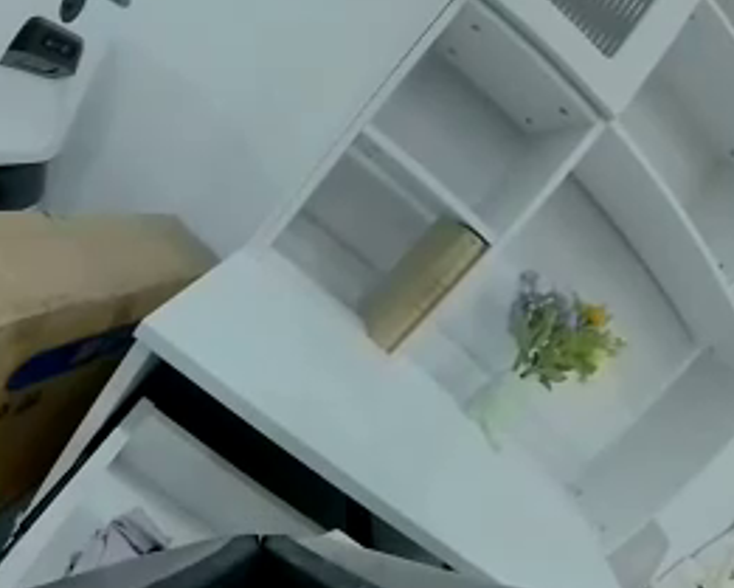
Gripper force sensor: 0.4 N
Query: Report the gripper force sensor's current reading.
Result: 0.4 N
Query: Give me the difference in range between the point at (206, 128) and the point at (555, 167), the first being farther. (Unit: mm)
Result: About 167 mm.
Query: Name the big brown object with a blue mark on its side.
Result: A cardboard box
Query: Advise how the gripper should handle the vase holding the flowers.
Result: Grip the vase gently and keep it upright, without crushing the leaves or petals.
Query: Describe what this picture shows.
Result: A tilted view of a white desk and shelving unit with a bunch of flowers, a tan box-like object on the desk, an open drawer below, and a large cardboard box to the left.
Query: How far does the camera sit from the small plant @ (563, 333) in mm?
Result: About 824 mm.
